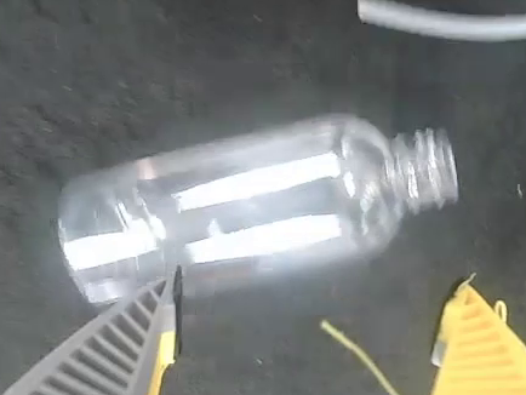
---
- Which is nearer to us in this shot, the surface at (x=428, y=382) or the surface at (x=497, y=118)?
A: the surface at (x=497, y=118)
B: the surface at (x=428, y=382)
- A: the surface at (x=497, y=118)
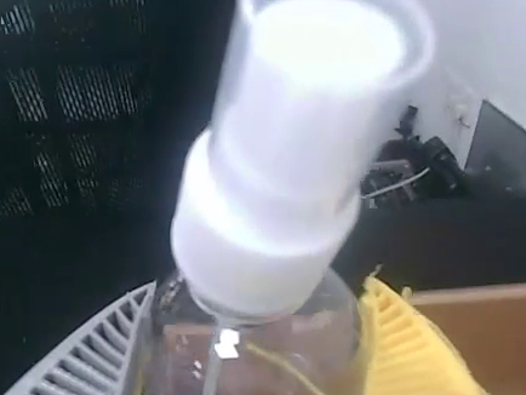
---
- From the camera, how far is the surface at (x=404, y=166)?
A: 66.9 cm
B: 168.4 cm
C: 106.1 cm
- B: 168.4 cm
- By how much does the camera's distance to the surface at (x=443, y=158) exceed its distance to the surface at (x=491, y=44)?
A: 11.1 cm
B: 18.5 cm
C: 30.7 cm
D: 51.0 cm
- C: 30.7 cm
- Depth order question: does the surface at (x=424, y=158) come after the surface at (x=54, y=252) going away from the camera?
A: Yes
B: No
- A: Yes
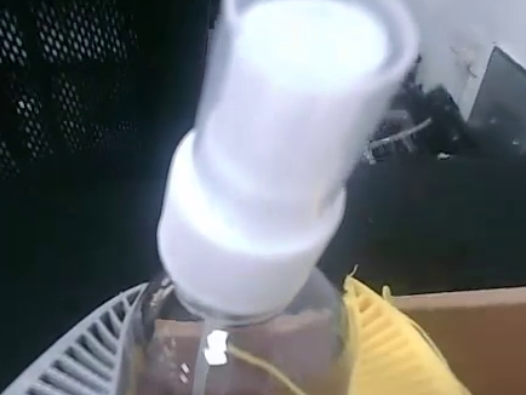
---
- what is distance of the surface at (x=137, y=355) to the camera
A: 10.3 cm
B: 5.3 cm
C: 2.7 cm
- A: 10.3 cm
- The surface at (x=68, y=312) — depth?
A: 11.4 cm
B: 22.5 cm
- B: 22.5 cm
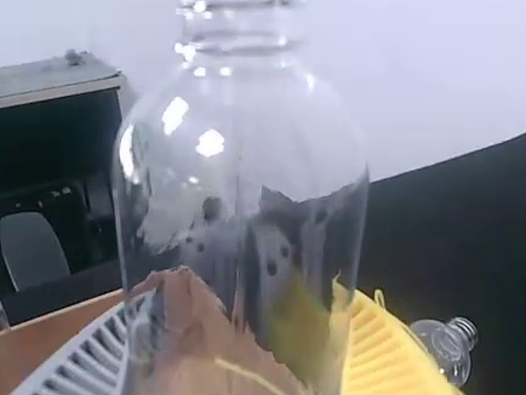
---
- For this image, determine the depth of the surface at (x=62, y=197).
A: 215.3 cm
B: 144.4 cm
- B: 144.4 cm
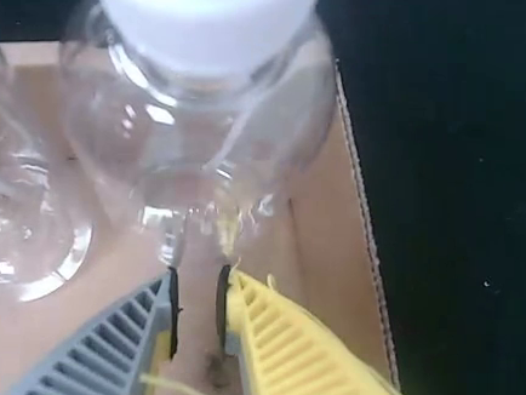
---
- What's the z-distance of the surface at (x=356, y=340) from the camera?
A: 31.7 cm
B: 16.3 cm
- B: 16.3 cm
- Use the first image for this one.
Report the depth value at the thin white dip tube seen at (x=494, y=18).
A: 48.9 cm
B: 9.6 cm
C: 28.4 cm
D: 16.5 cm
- D: 16.5 cm
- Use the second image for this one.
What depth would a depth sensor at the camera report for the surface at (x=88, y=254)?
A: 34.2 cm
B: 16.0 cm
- A: 34.2 cm
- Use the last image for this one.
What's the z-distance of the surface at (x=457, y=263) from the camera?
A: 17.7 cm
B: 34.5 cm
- A: 17.7 cm
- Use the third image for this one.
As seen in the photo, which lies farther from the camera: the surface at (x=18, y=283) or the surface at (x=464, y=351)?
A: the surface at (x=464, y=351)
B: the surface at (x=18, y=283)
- B: the surface at (x=18, y=283)
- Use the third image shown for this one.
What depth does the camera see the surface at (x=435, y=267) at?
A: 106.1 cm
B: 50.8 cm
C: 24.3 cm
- C: 24.3 cm
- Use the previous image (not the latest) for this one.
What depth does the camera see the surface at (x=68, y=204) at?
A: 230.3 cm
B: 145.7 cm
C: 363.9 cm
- B: 145.7 cm
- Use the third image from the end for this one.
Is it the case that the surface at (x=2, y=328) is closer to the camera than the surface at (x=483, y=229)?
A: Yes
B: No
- A: Yes
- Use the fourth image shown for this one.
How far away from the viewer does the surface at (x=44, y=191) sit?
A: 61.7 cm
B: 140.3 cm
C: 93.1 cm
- B: 140.3 cm
